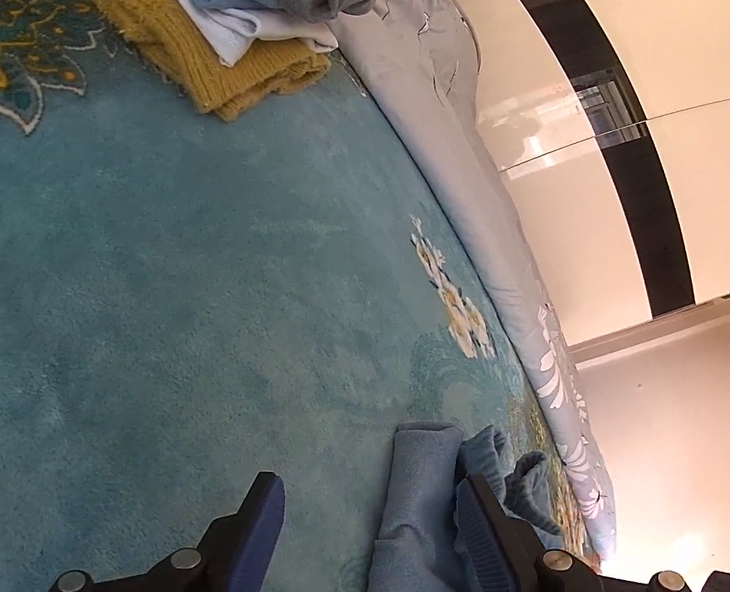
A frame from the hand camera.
Of the trousers at x=419, y=543 and the spot at x=683, y=457, the shallower in depth is the trousers at x=419, y=543.
The distance from the camera to the spot at x=337, y=519 comes out to 7.1 in.
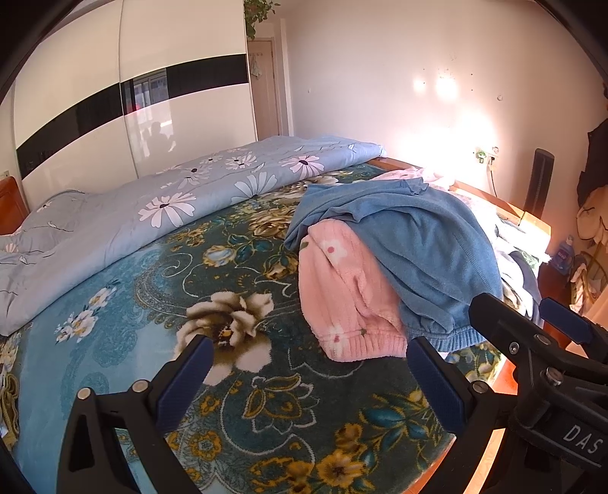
Of the light blue daisy quilt at x=152, y=205 and the floral bedspread at x=236, y=372, the shallower in depth is the floral bedspread.
The distance from the camera to the blue knit sweater at x=426, y=243 comes out to 8.9 in.
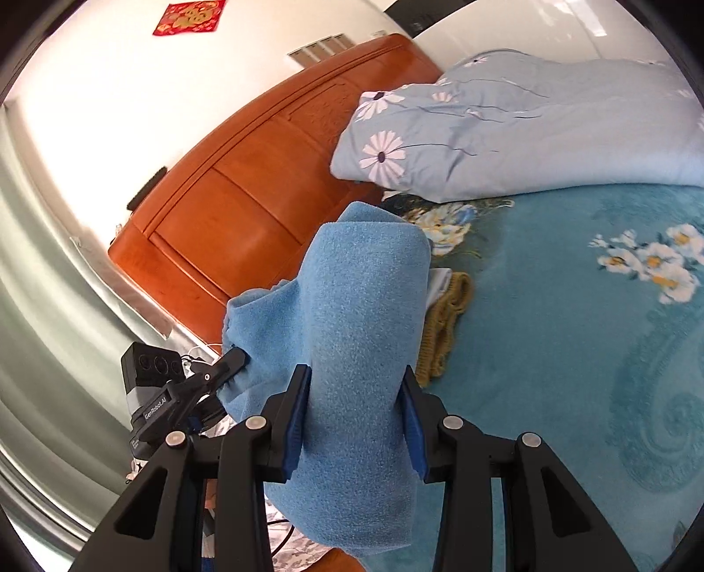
Of the wooden headboard at x=247, y=185 and the pale blue daisy-print quilt at x=506, y=128, the shallower in depth is the pale blue daisy-print quilt.
The distance from the camera to the mustard knit at x=445, y=317 comes out to 14.5 in.
